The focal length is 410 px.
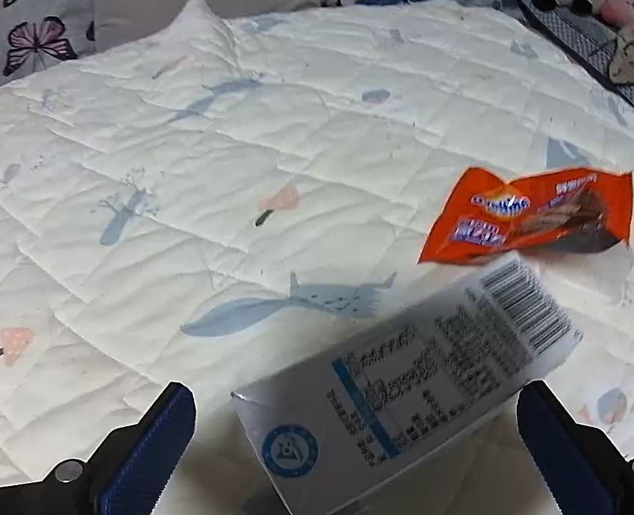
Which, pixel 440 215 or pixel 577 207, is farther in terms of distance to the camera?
pixel 440 215

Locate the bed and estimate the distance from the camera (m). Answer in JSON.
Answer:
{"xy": [222, 193], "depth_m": 0.239}

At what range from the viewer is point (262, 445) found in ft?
0.32

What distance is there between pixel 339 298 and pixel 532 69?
34.0 centimetres

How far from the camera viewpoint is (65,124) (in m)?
0.30

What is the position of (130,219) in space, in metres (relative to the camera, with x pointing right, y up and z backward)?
(-0.114, 0.023, -0.231)

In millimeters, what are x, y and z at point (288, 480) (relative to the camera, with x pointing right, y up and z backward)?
(-8, -56, -93)

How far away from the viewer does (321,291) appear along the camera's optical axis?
19.8cm

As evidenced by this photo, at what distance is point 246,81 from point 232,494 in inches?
11.59

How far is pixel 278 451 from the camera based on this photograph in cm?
9.7

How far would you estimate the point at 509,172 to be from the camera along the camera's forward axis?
25.0 cm

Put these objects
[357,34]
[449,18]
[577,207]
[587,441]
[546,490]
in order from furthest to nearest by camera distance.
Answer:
[449,18] → [357,34] → [577,207] → [546,490] → [587,441]

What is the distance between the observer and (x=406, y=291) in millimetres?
197

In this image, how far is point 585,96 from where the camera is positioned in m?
0.33

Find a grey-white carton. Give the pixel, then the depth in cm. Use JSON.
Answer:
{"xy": [408, 392], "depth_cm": 10.5}

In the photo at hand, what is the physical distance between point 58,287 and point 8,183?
0.14m

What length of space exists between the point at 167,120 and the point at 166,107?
2.0 cm

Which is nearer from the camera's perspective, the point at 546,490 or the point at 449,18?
the point at 546,490

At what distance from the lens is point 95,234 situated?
0.23 metres
